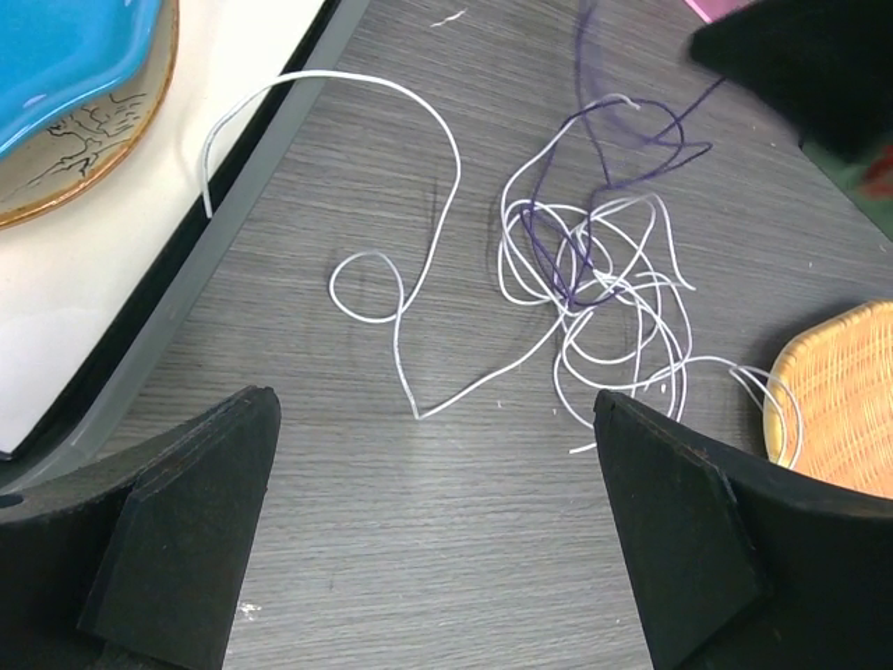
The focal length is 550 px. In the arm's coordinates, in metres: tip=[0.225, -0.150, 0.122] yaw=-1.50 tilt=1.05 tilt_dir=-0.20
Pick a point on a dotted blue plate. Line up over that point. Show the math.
Dotted blue plate: pixel (70, 52)
Where the gripper would land: (336, 404)
Error right in the image ≈ -0.097 m
Error up in the image ≈ 0.101 m
Image right, in the arm's axes = (cos(yaw), sin(yaw)) = (cos(-1.50), sin(-1.50)) = (0.071, -0.997)
Image up, in the arm's axes = (-sin(yaw), cos(yaw)) = (0.997, 0.071)
Move = error right * image right + error up * image up = -0.097 * (0.071, -0.997) + 0.101 * (0.997, 0.071) = (0.094, 0.104) m
Goal = tip + move = (0.225, -0.150) + (0.094, 0.104) = (0.319, -0.046) m
Distance to move = sqrt(0.094^2 + 0.104^2) = 0.140 m
Already lined up (within 0.02 m)? 0.140 >= 0.02, so no
